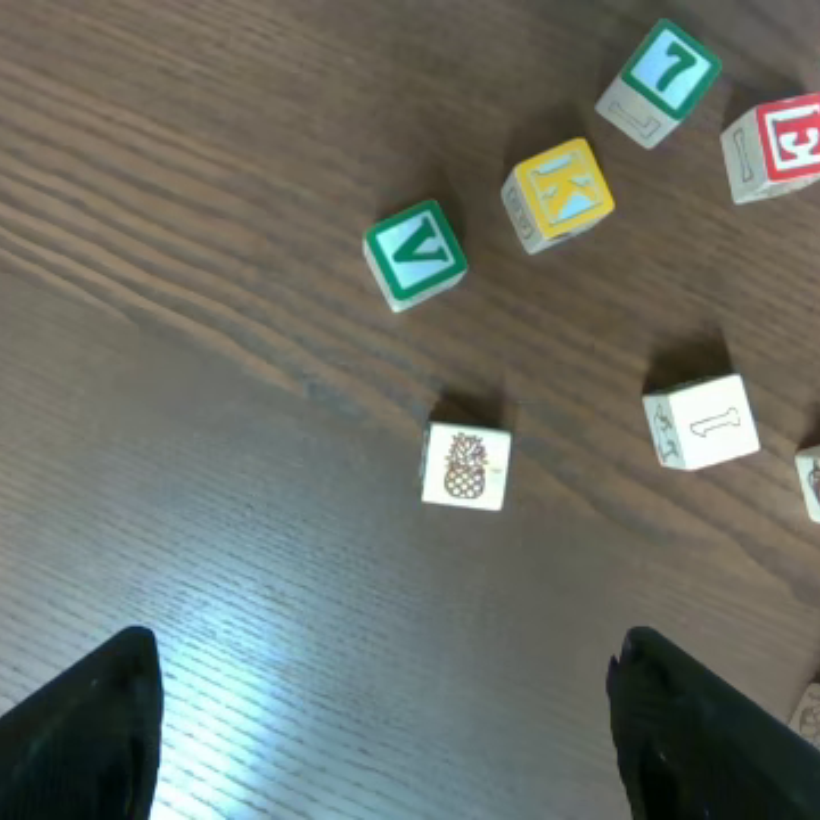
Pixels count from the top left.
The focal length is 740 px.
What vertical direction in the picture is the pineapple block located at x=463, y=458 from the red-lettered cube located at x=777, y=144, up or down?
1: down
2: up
1
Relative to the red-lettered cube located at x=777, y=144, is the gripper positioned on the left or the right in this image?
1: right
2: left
2
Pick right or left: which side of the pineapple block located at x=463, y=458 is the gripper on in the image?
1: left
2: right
1
